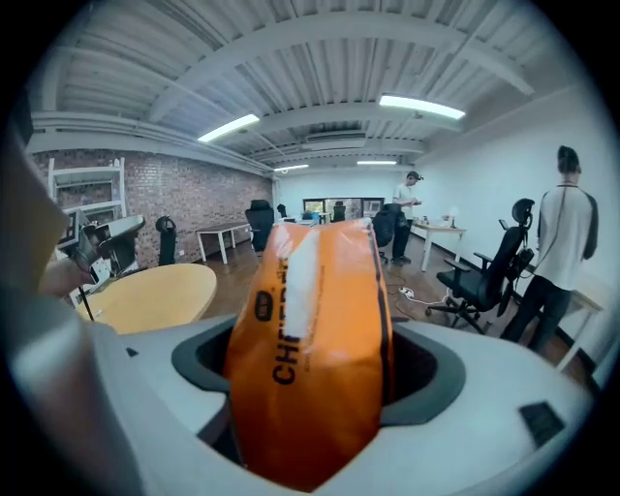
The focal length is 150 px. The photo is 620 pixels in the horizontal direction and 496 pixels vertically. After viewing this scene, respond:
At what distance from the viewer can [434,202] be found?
3154 millimetres

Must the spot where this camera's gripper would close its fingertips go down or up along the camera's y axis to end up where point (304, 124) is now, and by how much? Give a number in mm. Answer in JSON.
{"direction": "up", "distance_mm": 2355}

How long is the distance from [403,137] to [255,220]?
14.491ft

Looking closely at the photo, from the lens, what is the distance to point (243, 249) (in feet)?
12.290

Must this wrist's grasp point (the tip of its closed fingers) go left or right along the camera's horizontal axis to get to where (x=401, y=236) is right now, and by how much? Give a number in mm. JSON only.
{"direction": "right", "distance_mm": 1621}

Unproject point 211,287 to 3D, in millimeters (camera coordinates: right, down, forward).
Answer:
(-479, 206, 620)

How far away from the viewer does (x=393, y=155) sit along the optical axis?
4.493 m

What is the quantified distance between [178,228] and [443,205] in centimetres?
597.7

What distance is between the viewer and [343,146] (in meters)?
3.292

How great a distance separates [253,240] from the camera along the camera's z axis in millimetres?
2161

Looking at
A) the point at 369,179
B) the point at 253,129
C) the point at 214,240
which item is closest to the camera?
the point at 253,129

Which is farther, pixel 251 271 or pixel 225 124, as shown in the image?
pixel 251 271

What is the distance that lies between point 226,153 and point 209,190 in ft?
3.301

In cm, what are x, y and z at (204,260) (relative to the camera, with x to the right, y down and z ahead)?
(-240.6, 34.8, 292.2)

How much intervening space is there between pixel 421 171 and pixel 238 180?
18.802 ft

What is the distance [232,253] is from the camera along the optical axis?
3434 millimetres

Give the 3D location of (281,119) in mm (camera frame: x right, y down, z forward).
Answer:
(-546, -2408, 2270)

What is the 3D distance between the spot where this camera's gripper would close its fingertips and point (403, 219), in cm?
249.1

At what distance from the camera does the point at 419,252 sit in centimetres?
299.5

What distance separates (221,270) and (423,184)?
5.726m

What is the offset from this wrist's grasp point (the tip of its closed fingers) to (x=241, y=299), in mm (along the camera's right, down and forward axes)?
(-859, 645, 1587)

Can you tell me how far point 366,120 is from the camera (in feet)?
8.308

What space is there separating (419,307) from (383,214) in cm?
138.1

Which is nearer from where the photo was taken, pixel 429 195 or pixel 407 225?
pixel 407 225

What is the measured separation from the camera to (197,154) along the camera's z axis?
2497mm

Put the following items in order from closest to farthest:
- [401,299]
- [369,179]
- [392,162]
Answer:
[401,299] → [392,162] → [369,179]

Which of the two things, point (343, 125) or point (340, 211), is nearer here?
point (343, 125)
